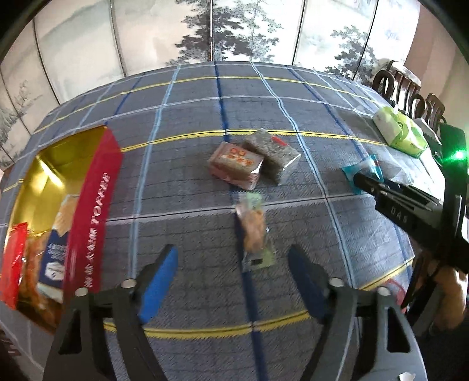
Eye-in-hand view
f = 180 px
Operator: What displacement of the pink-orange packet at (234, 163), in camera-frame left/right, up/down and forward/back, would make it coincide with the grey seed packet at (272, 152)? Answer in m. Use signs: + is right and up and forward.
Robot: (+0.039, +0.013, +0.005)
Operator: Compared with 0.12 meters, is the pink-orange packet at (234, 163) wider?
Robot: no
